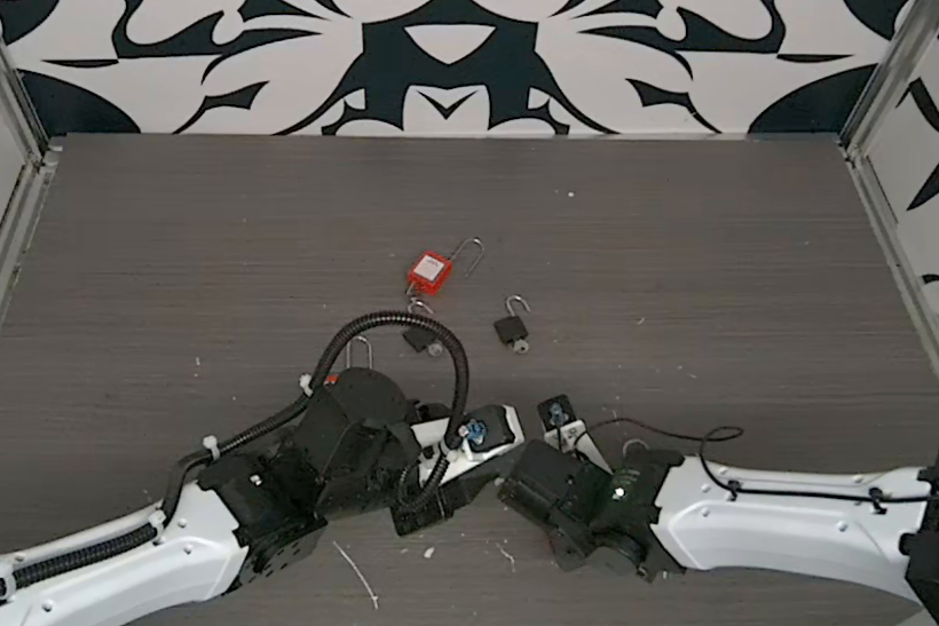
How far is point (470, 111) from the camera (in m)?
1.258
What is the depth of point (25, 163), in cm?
128.7
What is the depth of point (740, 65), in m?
1.201
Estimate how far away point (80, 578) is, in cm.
48.7
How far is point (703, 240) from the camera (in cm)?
113.8
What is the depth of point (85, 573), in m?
0.489
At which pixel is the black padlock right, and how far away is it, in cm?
(512, 329), 104.4 cm
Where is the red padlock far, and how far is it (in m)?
(427, 272), 1.077 m
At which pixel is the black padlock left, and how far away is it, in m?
(423, 335), 1.033 m
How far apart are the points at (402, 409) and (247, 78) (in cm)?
70.9
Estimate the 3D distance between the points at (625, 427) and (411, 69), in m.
0.591
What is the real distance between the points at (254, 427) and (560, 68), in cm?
74.4
